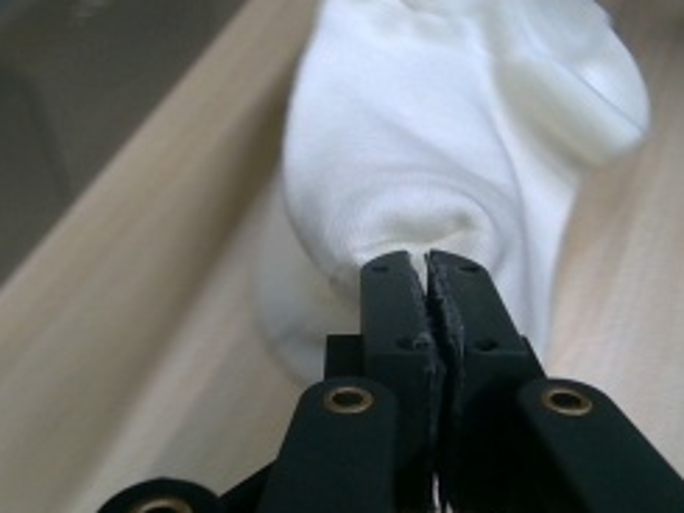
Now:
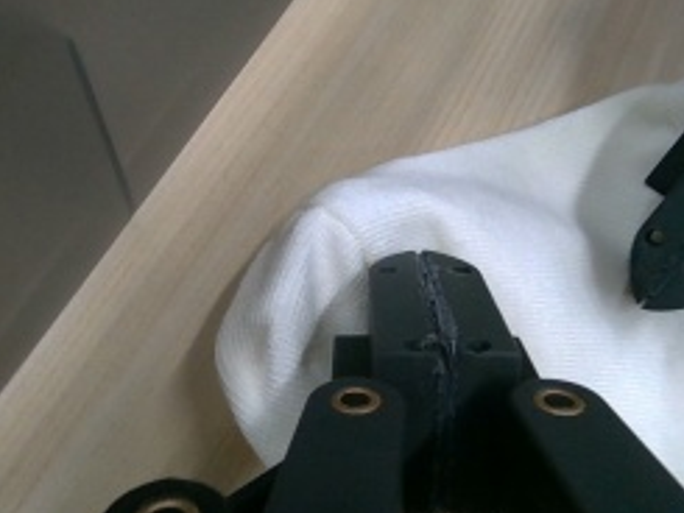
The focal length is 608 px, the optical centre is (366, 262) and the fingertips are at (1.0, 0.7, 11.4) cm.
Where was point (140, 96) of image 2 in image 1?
[81, 115]
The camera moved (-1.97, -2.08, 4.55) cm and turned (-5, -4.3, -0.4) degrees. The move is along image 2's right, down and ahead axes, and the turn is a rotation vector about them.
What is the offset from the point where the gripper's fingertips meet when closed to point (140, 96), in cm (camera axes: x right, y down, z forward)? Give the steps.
In image 1: (81, 115)
Lens distortion: small
Without the rotation = (81, 115) rotated by (5, 4.3, 0.4) degrees = (130, 61)
Disparity in y = 61 − 96 = -35 px
Pixels from centre = 61 − 262 = -201 px
Depth = (focal length × move down − pixels from centre × move ahead) ÷ disparity = (608 × (-2.08) − (-201) × 4.55) ÷ (-35) = (-1264.64 − (-914.55)) ÷ (-35) = -350.09 ÷ (-35) = 10.0 cm
Right of the camera = (x − centre x) × depth ÷ focal length = (140 − 366) × 10.0 ÷ 608 = -3.7 cm
Down from the camera = (y − centre y) × depth ÷ focal length = (96 − 262) × 10.0 ÷ 608 = -2.7 cm
From the fingertips = (right, down, depth) − fingertips = (-3.7, -2.7, 10.0) − (1.0, 0.7, 11.4) = (-4.7, -3.4, -1.4) cm
If I closed now, would that point be between the fingertips? no
